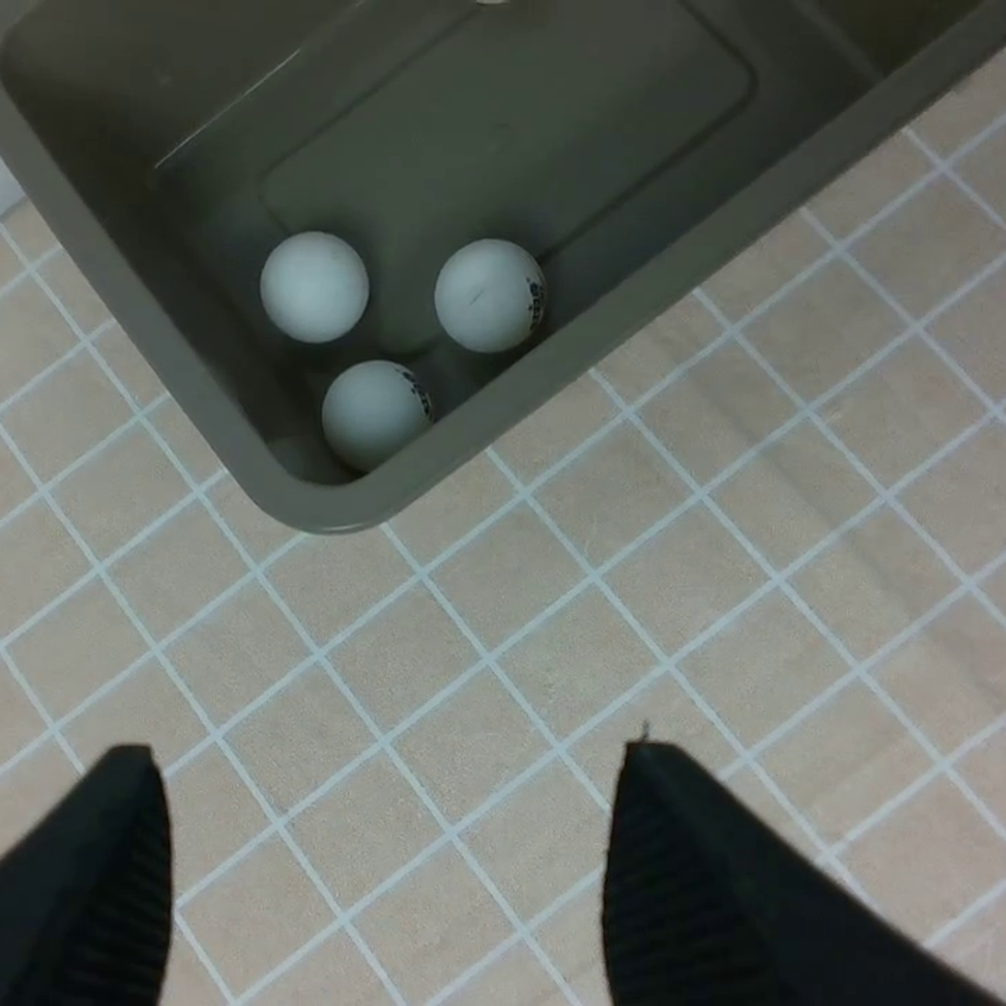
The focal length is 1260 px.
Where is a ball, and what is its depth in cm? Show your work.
Pixel: (493, 281)
Endpoints: (489, 239), (489, 352)
Span in pixels = 352 - 239 = 113 px
Physical span ~ 3.9 cm
Depth = focal length * physical span / span in pixels = 1260 * 3.9 / 113 = 43.5 cm
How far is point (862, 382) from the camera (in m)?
0.445
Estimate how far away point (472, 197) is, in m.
0.482
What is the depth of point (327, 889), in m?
0.440
